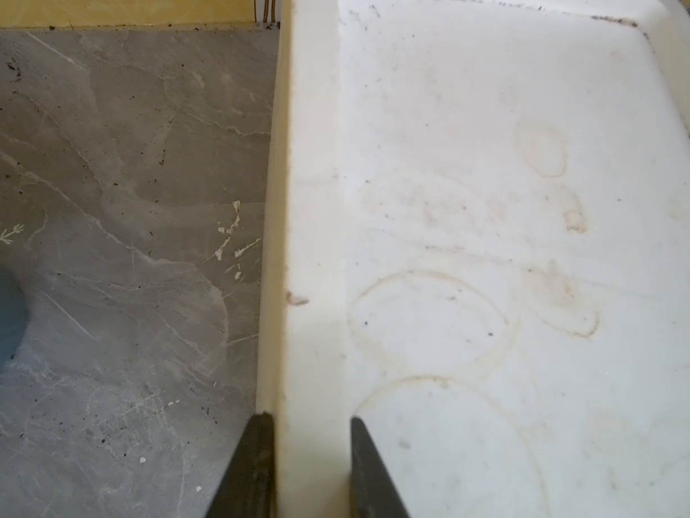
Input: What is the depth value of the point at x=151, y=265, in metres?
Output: 0.322 metres
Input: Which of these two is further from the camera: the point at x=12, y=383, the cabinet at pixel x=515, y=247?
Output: The point at x=12, y=383
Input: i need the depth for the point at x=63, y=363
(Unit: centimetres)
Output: 28.6 centimetres
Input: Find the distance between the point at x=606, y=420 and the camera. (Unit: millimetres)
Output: 139 millimetres
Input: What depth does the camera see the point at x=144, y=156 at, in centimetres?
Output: 34.6 centimetres
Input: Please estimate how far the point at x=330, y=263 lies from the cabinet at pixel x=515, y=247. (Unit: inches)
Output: 3.3 inches
